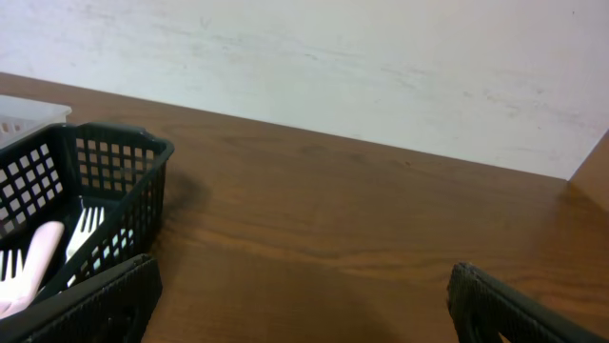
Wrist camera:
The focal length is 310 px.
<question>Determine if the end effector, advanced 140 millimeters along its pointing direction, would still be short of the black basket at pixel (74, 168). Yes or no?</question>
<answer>yes</answer>
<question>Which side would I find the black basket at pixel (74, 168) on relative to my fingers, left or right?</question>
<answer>left</answer>
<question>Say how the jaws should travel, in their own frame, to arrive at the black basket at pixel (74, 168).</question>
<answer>left: 244 millimeters, down: 62 millimeters, forward: 224 millimeters</answer>
